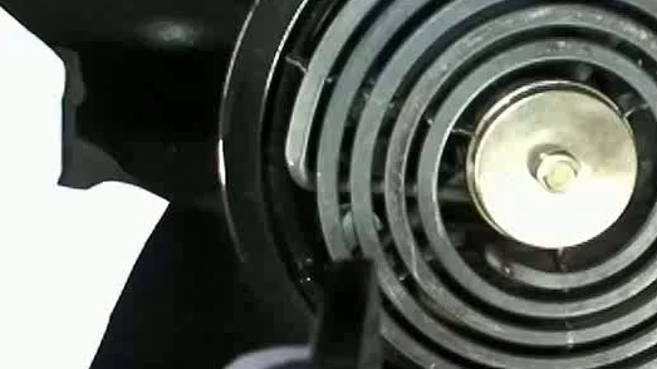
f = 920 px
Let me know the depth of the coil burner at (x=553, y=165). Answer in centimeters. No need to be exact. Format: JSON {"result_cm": 32}
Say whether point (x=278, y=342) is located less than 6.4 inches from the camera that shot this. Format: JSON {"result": false}
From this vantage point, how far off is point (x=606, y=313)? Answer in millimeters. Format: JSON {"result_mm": 346}
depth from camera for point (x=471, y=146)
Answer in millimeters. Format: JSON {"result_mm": 327}
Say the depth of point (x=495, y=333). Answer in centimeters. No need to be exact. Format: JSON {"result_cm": 34}
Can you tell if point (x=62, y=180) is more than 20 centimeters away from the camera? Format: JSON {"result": true}
